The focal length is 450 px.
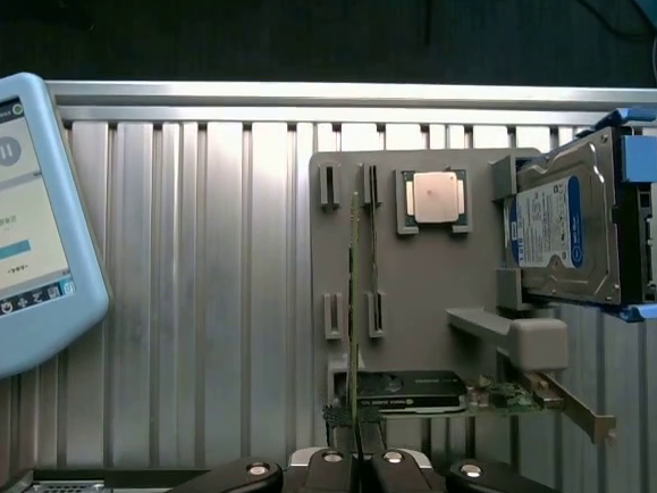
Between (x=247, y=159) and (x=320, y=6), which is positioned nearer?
(x=247, y=159)

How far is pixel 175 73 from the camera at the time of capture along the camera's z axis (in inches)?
49.02

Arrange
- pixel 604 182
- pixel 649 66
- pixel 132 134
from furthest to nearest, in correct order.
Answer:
pixel 649 66
pixel 132 134
pixel 604 182

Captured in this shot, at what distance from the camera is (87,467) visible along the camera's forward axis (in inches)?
15.03

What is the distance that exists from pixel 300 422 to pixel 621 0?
5.226 ft

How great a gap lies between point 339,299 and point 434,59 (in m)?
1.123

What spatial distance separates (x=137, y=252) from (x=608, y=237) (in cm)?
35.4

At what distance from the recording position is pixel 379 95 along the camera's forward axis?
401 millimetres

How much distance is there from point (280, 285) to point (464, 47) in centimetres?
117.8

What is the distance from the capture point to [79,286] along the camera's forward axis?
0.346 meters

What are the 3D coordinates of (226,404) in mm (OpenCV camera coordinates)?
(-89, 138, 387)

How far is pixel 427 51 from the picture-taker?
1.289 m

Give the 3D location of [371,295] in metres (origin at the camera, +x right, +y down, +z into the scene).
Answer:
(0.036, 0.041, 0.372)

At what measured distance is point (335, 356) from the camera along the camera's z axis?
1.241 ft

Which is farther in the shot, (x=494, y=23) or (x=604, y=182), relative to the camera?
(x=494, y=23)

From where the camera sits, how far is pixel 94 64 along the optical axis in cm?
123.8

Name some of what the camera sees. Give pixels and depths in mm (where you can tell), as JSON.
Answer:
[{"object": "processor", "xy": [436, 198], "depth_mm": 376}, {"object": "ram", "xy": [355, 302]}, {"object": "pendant", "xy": [15, 222], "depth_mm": 354}, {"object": "drive", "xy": [571, 228], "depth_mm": 281}, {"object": "card", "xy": [514, 397], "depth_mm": 332}]

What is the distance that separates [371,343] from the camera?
0.381 m
